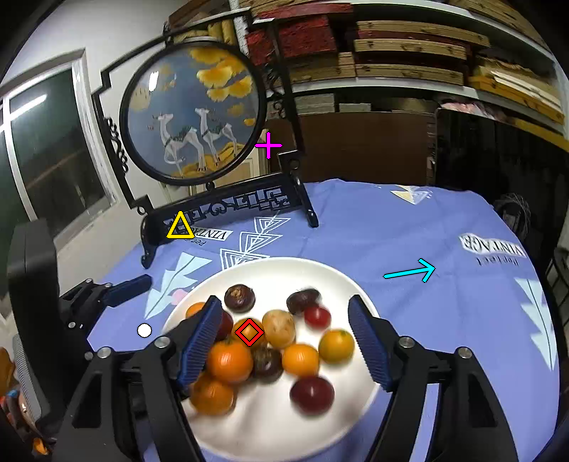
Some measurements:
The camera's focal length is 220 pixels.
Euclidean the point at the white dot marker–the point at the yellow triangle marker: 256 millimeters
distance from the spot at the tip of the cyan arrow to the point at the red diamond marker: 259 millimeters
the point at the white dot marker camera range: 273 millimeters
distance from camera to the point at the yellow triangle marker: 454 millimeters
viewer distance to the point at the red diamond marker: 213 millimeters
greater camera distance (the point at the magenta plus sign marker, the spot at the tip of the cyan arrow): the point at the magenta plus sign marker
